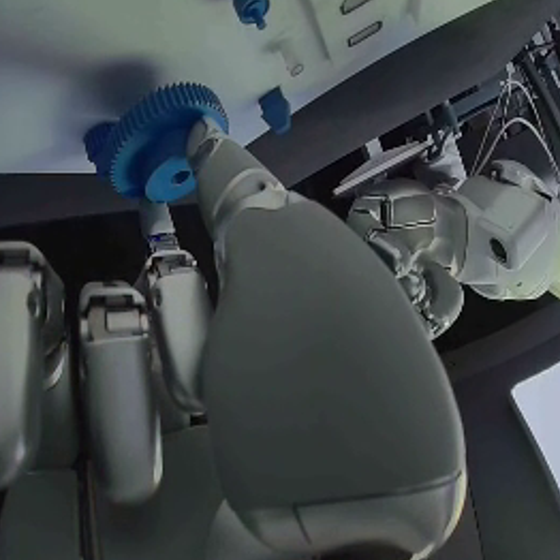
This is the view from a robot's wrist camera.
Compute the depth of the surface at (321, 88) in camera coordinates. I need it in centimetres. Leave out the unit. 22.4
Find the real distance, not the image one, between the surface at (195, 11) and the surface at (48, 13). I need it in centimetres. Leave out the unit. 5.8
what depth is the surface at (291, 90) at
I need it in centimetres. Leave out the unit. 20.2
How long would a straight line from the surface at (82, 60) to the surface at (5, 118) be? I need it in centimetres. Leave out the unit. 4.2
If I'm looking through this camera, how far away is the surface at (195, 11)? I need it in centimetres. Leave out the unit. 9.3
